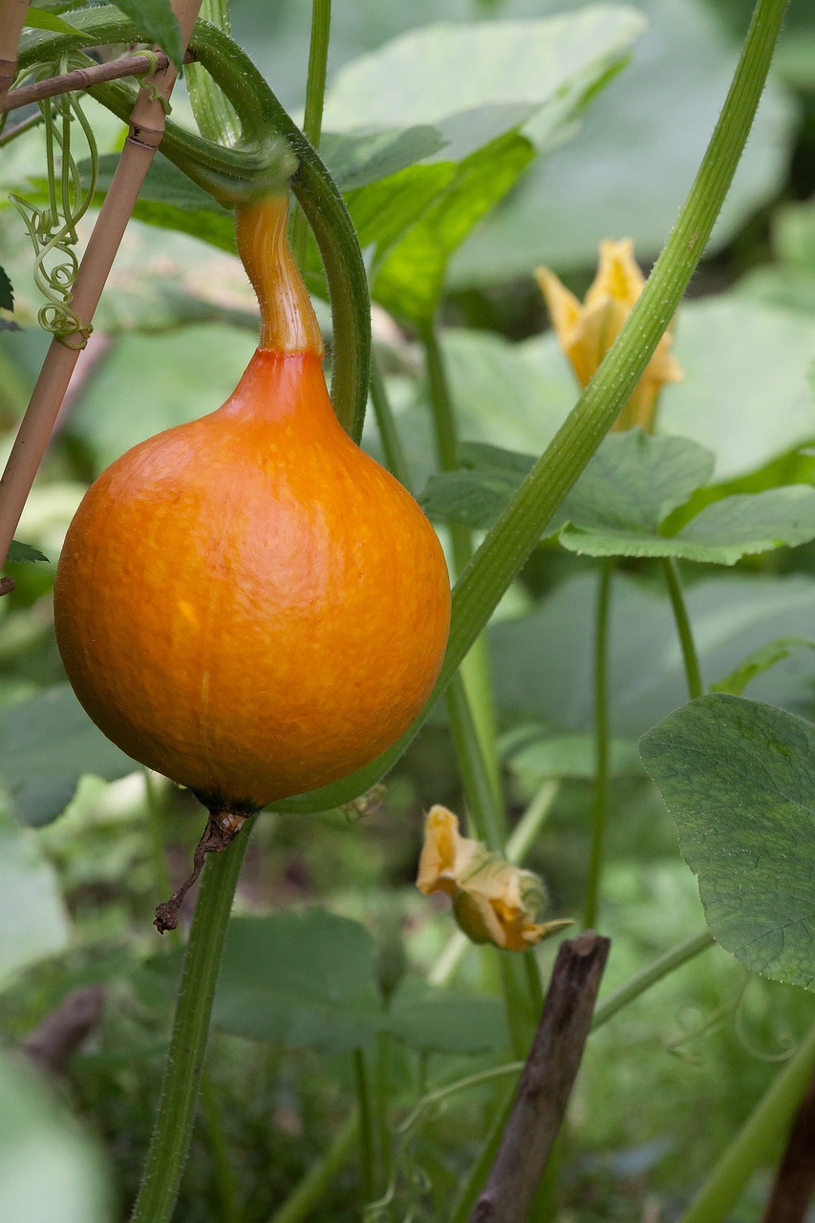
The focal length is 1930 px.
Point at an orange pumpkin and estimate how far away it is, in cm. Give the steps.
Position in the image: (255, 579)
Edges: (235, 808), (279, 197)
Size in the image = sqrt((279 - 235)**2 + (808 - 197)**2) = 613 px
Real size ~ 23.4 cm
Depth = focal length * real size / size in the image = 1930 * 23.4 / 613 = 73.7 cm
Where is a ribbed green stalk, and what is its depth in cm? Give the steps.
Position in the image: (601, 746)
Edges: (589, 926), (609, 559)
Size in the image = sqrt((609 - 589)**2 + (926 - 559)**2) = 368 px
Real size ~ 22.8 cm
Depth = focal length * real size / size in the image = 1930 * 22.8 / 368 = 119.6 cm
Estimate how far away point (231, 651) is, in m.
0.723
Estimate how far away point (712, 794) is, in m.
0.858
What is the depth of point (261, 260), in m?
0.766
